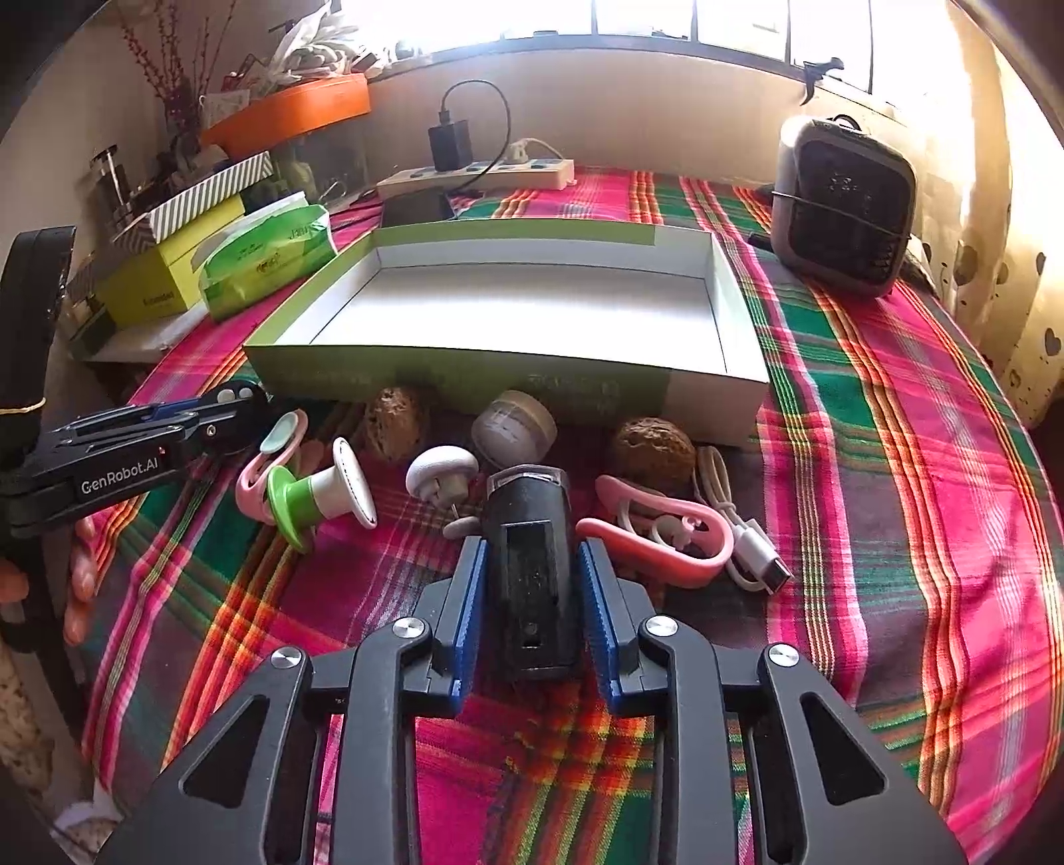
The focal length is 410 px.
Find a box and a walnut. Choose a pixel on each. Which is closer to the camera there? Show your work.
Box: pixel (615, 323), depth ≈ 20.8 cm
Walnut: pixel (652, 452), depth ≈ 12.5 cm
Comparison: 12.5 < 20.8
Closer to the camera: walnut
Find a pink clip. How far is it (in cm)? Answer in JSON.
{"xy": [663, 563], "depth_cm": 11.1}
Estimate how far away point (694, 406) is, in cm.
14.0
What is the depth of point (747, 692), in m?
0.06
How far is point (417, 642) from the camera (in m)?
0.07
